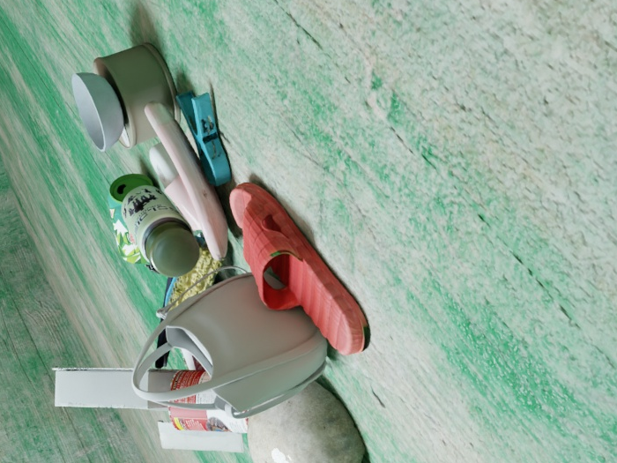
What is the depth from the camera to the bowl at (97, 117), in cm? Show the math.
Opposite edges: (79, 72), (108, 149)
Real size across the view ≈ 10.8 cm
Size in pixels = sqrt((108 - 79)^2 + (149 - 72)^2) = 82 px
Focal length ≈ 810 px
Distance = focal length * real size / size in pixels = 810 * 10.8 / 82 = 106.7 cm
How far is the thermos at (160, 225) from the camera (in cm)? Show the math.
Opposite edges: (129, 191), (189, 272)
Real size across the view ≈ 14.0 cm
Size in pixels = sqrt((189 - 129)^2 + (272 - 191)^2) = 101 px
Distance = focal length * real size / size in pixels = 810 * 14.0 / 101 = 112.3 cm
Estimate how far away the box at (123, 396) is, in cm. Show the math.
Opposite edges: (54, 403), (224, 413)
Real size across the view ≈ 27.3 cm
Size in pixels = sqrt((224 - 54)^2 + (413 - 403)^2) = 170 px
Distance = focal length * real size / size in pixels = 810 * 27.3 / 170 = 130.1 cm
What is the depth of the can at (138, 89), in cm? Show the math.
Opposite edges: (123, 50), (154, 136)
Real size across the view ≈ 12.6 cm
Size in pixels = sqrt((154 - 123)^2 + (136 - 50)^2) = 91 px
Distance = focal length * real size / size in pixels = 810 * 12.6 / 91 = 112.2 cm
